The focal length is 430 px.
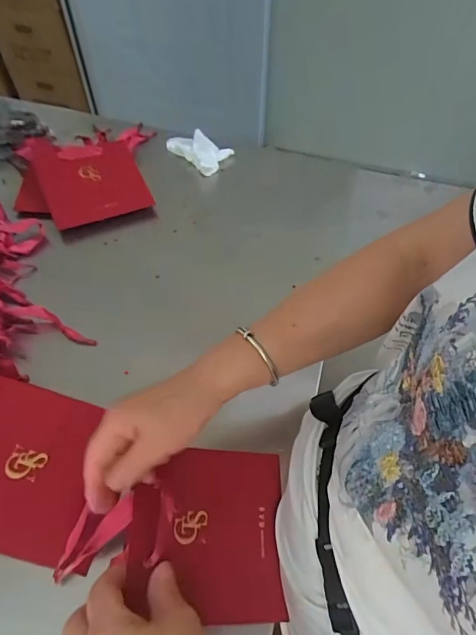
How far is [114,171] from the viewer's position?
671mm

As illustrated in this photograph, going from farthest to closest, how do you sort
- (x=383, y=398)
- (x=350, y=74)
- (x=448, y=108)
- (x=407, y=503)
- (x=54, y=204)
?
(x=54, y=204), (x=448, y=108), (x=350, y=74), (x=383, y=398), (x=407, y=503)

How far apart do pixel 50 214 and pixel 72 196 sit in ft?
0.135

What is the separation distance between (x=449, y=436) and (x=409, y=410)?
0.049 m

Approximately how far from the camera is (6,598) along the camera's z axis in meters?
0.359

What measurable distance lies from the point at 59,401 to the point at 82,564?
0.150 m

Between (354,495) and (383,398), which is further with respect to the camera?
(383,398)

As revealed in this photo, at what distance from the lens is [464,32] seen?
1.374 feet

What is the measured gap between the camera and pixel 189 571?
0.344 meters

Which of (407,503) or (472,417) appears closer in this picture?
(472,417)

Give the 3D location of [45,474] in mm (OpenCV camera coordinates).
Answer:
(-174, 145, 395)

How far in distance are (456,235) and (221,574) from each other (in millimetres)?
332

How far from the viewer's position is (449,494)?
19.7 centimetres

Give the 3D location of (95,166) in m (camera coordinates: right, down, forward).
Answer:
(-0.213, -0.227, 0.666)

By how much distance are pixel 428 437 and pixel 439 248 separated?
160 mm

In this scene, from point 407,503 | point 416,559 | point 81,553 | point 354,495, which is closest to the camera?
point 416,559

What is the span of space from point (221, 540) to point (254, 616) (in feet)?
0.205

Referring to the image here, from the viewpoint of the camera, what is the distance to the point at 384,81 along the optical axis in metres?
0.465

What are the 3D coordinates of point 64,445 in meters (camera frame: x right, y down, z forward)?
(-0.163, 0.123, 0.410)

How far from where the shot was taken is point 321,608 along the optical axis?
28.9 cm

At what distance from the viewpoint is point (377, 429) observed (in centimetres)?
27.3

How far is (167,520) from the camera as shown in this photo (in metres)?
0.361

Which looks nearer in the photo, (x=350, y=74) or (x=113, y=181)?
(x=350, y=74)
